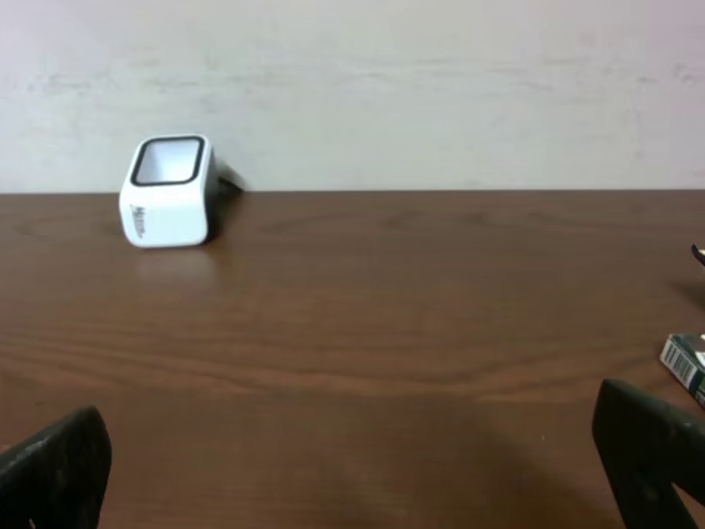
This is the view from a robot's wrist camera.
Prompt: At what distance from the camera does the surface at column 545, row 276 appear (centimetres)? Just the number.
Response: 44.2

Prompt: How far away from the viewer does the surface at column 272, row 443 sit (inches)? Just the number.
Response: 11.5

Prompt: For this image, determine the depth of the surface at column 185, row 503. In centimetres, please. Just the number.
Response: 25.8

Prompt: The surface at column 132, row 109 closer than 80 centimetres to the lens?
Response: yes

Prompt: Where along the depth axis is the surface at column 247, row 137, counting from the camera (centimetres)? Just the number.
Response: 59.3

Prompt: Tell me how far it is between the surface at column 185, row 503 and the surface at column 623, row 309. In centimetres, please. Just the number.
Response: 35.8

